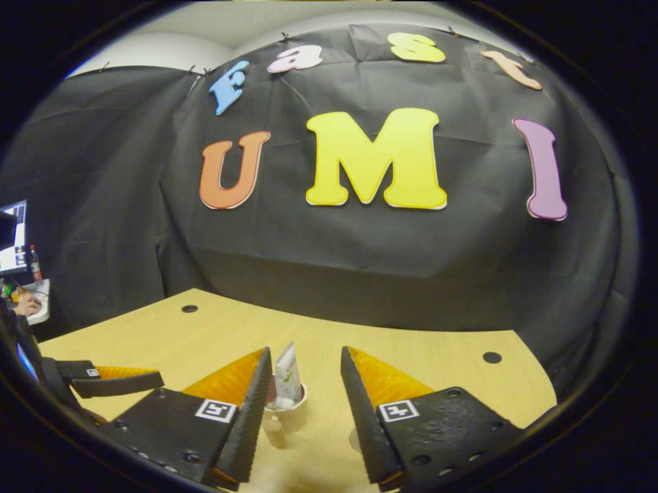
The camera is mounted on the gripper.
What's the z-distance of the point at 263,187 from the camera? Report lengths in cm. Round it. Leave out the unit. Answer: 62
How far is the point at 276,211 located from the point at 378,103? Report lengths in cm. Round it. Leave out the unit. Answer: 47
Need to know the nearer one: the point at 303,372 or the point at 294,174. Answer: point at 303,372
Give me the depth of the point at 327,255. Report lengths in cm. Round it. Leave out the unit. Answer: 55
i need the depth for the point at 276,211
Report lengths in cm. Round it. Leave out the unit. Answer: 60
